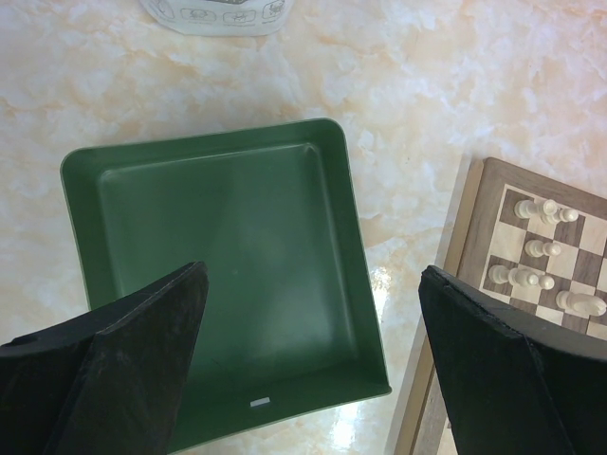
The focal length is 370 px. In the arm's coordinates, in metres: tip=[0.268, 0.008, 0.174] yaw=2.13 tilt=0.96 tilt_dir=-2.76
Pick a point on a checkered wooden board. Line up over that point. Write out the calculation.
Checkered wooden board: at (579, 270)
Spot straight below the gripper: (267, 264)
Error right in the picture ≈ 0.286 m
Error up in the picture ≈ -0.009 m
Picture right, in the arm's axes = (cos(yaw), sin(yaw)) = (cos(2.13), sin(2.13)) = (-0.531, 0.848)
Picture up, in the arm's axes = (-sin(yaw), cos(yaw)) = (-0.848, -0.531)
Move = error right × picture right + error up × picture up = 0.286 × (-0.531, 0.848) + (-0.009) × (-0.848, -0.531) = (-0.144, 0.247) m
New position = tip + move = (0.268, 0.008) + (-0.144, 0.247) = (0.124, 0.255) m
Distance to move = √((-0.144)² + 0.247²) = 0.286 m
Lined up before the move (within 0.02 m)? 0.286 ≥ 0.02, so no
